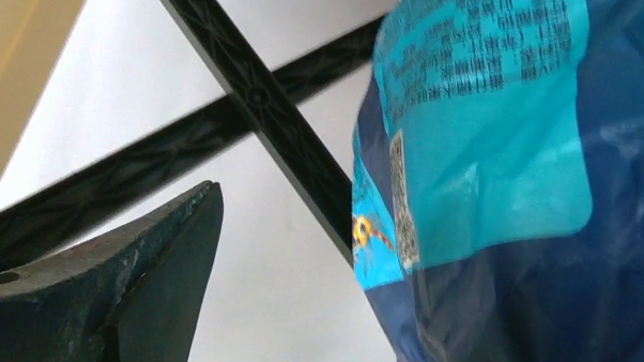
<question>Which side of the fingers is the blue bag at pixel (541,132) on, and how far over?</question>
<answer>0.034 m right to line up with the blue bag at pixel (541,132).</answer>
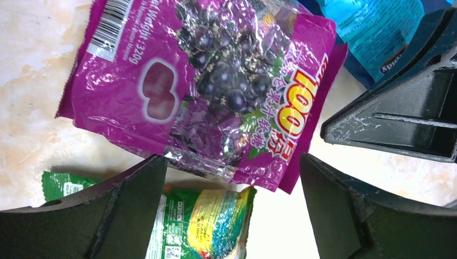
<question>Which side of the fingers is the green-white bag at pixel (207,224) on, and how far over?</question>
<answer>0.019 m left to line up with the green-white bag at pixel (207,224).</answer>
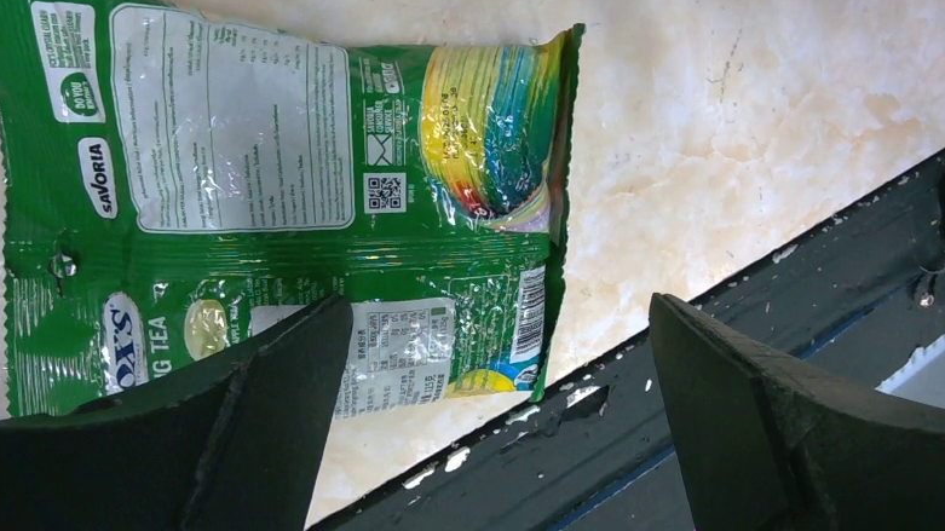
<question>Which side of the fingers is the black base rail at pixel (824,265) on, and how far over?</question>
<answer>0.174 m right to line up with the black base rail at pixel (824,265).</answer>
